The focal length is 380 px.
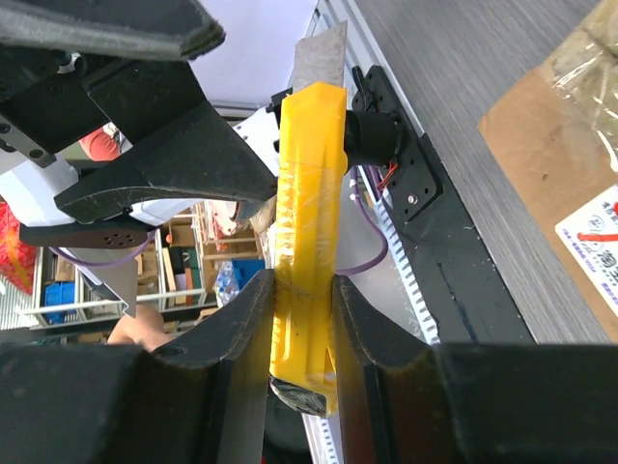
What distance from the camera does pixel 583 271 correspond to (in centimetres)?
18.7

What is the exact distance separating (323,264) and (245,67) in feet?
2.11

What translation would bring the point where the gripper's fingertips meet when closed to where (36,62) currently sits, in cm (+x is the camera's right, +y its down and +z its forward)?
(-11.0, -8.8, 0.5)

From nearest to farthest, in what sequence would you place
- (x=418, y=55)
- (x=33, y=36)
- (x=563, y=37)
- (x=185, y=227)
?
1. (x=33, y=36)
2. (x=563, y=37)
3. (x=418, y=55)
4. (x=185, y=227)

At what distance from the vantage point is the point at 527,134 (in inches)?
8.26

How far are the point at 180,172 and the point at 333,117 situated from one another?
0.10 meters

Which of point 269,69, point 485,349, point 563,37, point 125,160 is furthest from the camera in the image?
point 269,69

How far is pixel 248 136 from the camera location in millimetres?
392

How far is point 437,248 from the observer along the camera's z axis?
404 mm

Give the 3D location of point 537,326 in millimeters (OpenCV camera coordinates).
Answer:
(187, 78, 309)

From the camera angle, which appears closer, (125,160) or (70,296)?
(125,160)

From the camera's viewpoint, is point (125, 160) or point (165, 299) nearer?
point (125, 160)

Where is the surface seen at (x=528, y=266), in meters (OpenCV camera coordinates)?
(0.182, 0.029, 0.313)

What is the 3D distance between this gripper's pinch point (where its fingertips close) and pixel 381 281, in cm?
36.9

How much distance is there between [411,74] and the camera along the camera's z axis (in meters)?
0.43

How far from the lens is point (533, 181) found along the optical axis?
0.21m

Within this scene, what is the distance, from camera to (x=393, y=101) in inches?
17.63

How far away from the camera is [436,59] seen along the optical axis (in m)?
0.39

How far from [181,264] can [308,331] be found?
3.21 metres

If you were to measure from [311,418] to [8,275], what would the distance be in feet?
9.78

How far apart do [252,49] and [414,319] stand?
0.52 m

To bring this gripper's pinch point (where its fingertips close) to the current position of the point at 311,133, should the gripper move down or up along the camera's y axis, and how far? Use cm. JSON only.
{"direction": "up", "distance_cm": 5.2}

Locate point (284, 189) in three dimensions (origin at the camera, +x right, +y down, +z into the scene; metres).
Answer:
(-0.010, -0.015, 0.138)

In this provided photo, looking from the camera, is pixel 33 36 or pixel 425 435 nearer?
pixel 425 435

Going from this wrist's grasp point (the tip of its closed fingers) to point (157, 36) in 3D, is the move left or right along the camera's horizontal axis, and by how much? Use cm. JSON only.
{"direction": "left", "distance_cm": 3.8}

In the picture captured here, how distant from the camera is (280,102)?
37.7 centimetres

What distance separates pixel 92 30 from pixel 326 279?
0.346 ft
